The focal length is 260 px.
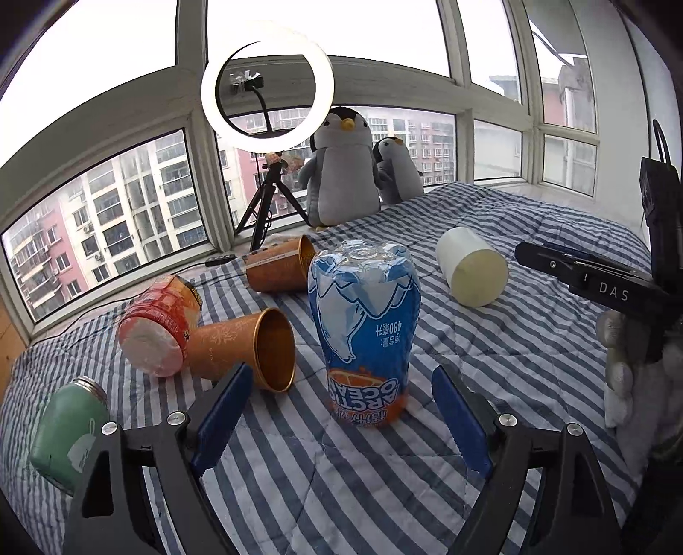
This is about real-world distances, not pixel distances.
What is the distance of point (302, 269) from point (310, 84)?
456 mm

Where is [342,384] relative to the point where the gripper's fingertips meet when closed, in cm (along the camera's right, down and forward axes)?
(0.0, 2.5, 2.9)

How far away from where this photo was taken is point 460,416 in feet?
0.26

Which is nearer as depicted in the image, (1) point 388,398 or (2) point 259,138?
(1) point 388,398

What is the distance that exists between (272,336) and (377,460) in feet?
0.47

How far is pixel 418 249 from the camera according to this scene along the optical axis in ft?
1.38

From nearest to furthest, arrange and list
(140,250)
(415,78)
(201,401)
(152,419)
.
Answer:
(201,401) < (152,419) < (140,250) < (415,78)

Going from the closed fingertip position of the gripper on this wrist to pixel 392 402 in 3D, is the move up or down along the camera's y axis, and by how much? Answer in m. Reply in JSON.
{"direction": "down", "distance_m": 0.042}

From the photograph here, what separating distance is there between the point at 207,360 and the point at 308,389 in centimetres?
8.9

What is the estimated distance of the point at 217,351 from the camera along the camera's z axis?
0.614 feet

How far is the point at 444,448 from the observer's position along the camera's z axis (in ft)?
0.49

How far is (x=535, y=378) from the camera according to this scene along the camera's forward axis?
0.587 ft

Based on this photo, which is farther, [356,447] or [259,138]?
[259,138]

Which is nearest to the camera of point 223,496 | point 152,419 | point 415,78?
point 223,496

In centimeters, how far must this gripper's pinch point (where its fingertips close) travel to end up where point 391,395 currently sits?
5.8

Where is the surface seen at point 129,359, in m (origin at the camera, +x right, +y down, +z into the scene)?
(-0.223, 0.072, 0.201)

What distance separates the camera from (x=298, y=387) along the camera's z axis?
0.699 feet

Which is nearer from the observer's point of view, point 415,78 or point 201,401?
point 201,401

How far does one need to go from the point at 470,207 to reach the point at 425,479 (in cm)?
58.5

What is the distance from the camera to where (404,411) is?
0.596 feet

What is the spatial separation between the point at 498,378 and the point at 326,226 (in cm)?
47.9

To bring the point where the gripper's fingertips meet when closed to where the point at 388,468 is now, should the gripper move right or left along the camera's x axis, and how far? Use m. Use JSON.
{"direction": "right", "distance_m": 0.031}

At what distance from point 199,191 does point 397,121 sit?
0.60 meters

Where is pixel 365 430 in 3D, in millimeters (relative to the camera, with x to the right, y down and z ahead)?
(16, 102, 172)

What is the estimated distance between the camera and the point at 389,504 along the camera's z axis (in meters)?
0.12

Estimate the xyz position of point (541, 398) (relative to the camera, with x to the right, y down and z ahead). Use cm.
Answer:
(16.6, 9.0, 15.8)

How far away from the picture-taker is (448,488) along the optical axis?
0.402ft
